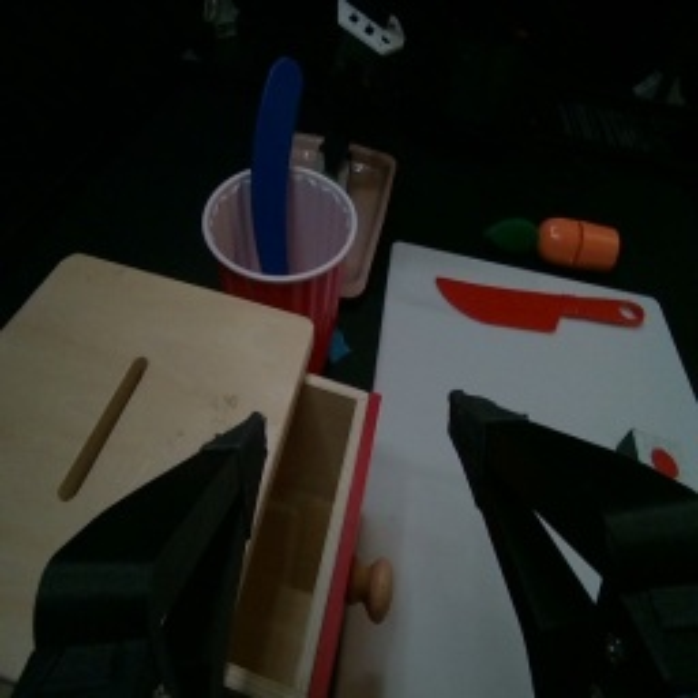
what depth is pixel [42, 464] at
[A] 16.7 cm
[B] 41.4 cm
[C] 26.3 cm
A
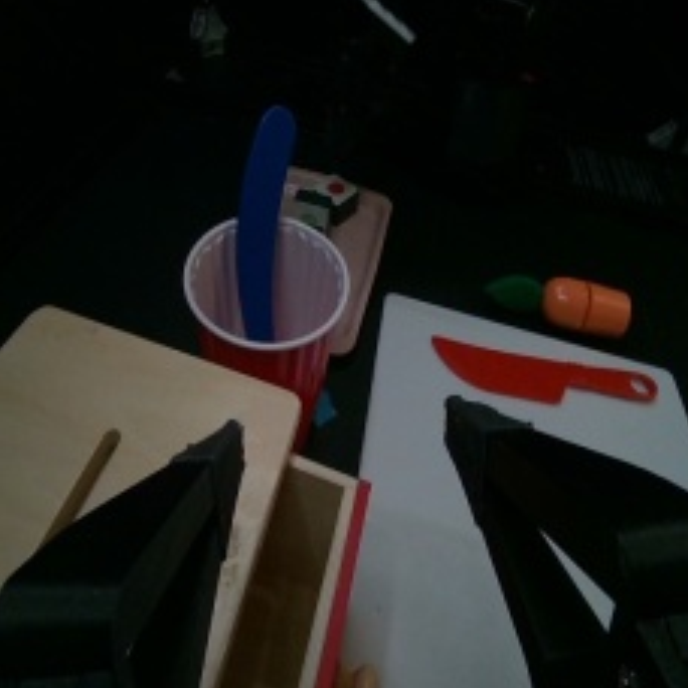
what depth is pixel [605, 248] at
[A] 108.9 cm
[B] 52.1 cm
B
